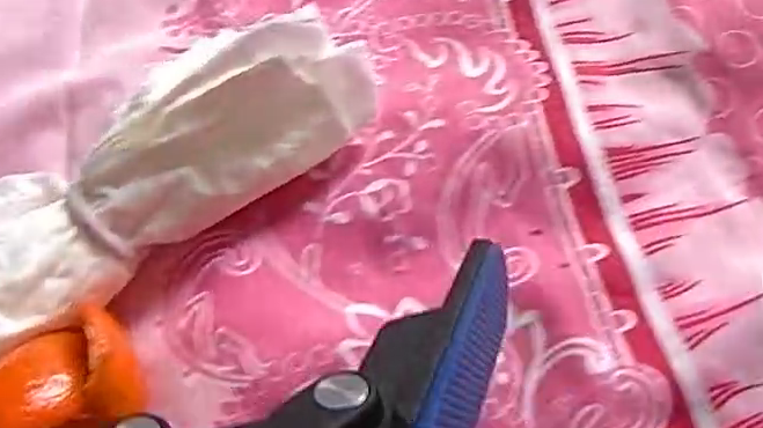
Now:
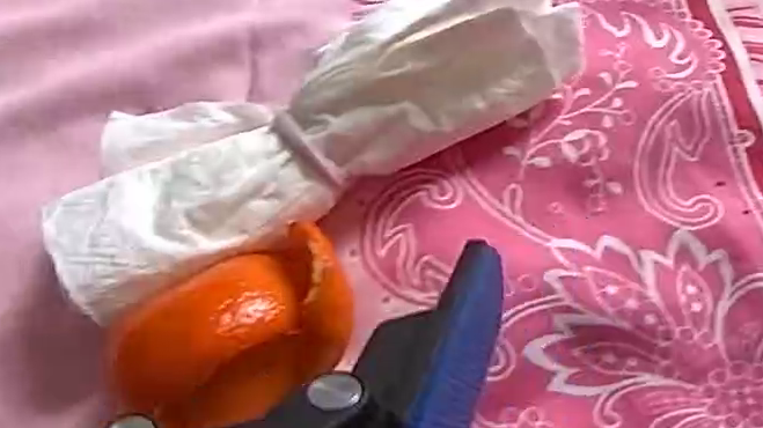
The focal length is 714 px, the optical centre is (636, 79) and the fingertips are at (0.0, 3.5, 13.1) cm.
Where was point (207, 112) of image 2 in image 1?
[16, 186]
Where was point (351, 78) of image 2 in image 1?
[128, 146]
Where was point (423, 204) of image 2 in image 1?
[220, 270]
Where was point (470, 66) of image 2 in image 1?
[248, 122]
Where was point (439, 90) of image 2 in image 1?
[218, 151]
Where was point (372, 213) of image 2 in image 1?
[173, 282]
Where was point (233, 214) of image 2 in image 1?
[30, 295]
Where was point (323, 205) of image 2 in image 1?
[118, 279]
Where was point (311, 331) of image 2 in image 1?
[99, 415]
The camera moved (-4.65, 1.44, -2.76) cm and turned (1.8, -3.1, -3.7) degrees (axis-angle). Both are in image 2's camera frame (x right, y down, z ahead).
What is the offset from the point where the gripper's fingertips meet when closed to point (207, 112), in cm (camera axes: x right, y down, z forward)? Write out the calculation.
In image 1: (16, 186)
Lens distortion: too large to triangulate
Estimated depth ≈ 18.1 cm
Right of the camera ≈ -12.5 cm
Down from the camera ≈ 1.0 cm
From the fingertips = (right, down, depth) − fingertips = (-12.5, 1.0, 18.1) − (0.0, 3.5, 13.1) = (-12.5, -2.5, 5.0) cm
If I closed now, would that point be between the fingertips? no
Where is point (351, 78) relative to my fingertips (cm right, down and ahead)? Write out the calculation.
In image 1: (128, 146)
Lens distortion: too large to triangulate
Estimated depth ≈ 18.2 cm
Right of the camera ≈ -7.7 cm
Down from the camera ≈ 0.0 cm
From the fingertips = (right, down, depth) − fingertips = (-7.7, 0.0, 18.2) − (0.0, 3.5, 13.1) = (-7.7, -3.5, 5.1) cm
If I closed now, would that point be between the fingertips? no
